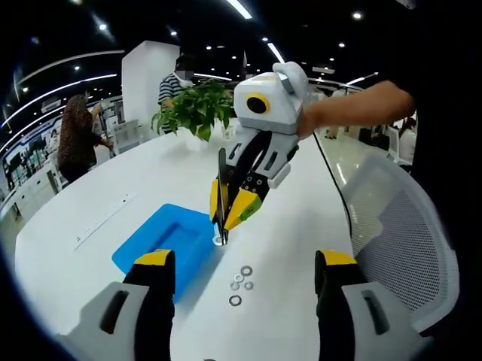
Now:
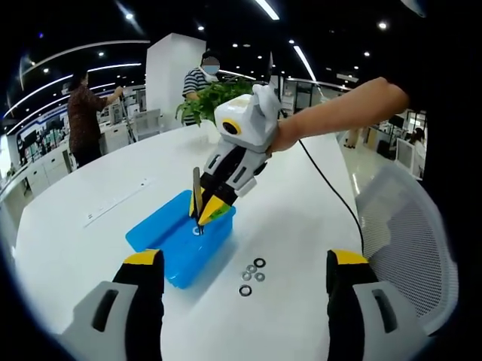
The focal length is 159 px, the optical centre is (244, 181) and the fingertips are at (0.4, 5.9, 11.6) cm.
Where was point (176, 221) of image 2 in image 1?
[161, 235]
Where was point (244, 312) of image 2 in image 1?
[235, 321]
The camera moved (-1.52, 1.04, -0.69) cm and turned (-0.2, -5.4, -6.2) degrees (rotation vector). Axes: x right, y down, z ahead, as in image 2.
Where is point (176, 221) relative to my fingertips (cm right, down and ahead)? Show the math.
Match in image 1: (161, 235)
Lens distortion: too large to triangulate
Depth ≈ 29.3 cm
Right of the camera ≈ -13.7 cm
Down from the camera ≈ 8.1 cm
Offset = (right, down, depth) - fingertips = (-13.7, 8.1, 29.3) - (0.4, 5.9, 11.6) = (-14.1, 2.2, 17.7) cm
Between the fingers? no
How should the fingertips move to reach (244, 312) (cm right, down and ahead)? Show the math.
Match in image 1: (235, 321)
Lens distortion: too large to triangulate
Depth ≈ 15.8 cm
Right of the camera ≈ 0.0 cm
Down from the camera ≈ 17.4 cm
Offset = (right, down, depth) - fingertips = (0.0, 17.4, 15.8) - (0.4, 5.9, 11.6) = (-0.4, 11.5, 4.2) cm
Between the fingers? no
